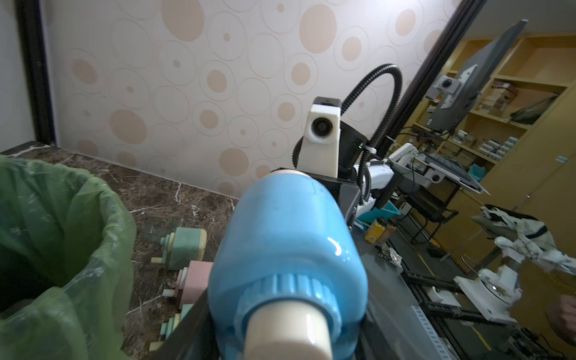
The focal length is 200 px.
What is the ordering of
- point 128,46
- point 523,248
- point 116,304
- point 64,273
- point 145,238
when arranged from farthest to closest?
1. point 523,248
2. point 128,46
3. point 145,238
4. point 64,273
5. point 116,304

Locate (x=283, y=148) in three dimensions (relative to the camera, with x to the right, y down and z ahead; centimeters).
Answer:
(-1.0, -10.2, 71.8)

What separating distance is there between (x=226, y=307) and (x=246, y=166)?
0.687 m

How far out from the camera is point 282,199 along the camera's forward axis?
0.276 feet

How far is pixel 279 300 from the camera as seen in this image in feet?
0.194

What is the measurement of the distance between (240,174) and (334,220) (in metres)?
0.699

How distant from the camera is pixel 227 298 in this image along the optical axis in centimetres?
6.7

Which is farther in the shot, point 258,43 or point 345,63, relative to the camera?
point 345,63

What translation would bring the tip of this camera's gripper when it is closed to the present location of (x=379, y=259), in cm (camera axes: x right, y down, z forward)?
(36.1, 23.6, 68.0)

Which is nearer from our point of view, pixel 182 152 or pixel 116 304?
pixel 116 304

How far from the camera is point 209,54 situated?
56.2 centimetres

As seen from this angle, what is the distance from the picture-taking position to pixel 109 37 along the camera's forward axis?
0.525m

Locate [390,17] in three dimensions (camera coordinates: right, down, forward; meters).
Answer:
(0.290, -0.421, 0.557)

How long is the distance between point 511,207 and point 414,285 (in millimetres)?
2886

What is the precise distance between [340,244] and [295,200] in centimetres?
2.4

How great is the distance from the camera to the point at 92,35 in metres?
0.520

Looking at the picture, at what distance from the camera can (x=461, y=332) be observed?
653mm

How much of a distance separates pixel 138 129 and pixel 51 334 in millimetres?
643

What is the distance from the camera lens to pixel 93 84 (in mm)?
571

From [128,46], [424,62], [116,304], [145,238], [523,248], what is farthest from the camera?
[523,248]

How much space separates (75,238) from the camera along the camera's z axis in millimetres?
246

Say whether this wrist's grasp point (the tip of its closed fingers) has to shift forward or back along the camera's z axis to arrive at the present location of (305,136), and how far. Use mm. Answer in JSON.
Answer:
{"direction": "forward", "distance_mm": 122}

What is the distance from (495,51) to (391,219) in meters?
0.584

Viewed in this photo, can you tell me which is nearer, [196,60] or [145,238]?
[145,238]

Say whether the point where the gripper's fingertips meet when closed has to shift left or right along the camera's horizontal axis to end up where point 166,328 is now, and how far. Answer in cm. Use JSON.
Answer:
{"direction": "left", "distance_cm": 4.0}

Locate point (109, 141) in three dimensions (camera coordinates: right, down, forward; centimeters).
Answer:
(-57.1, -11.6, 65.1)

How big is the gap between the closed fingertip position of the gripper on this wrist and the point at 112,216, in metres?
0.209
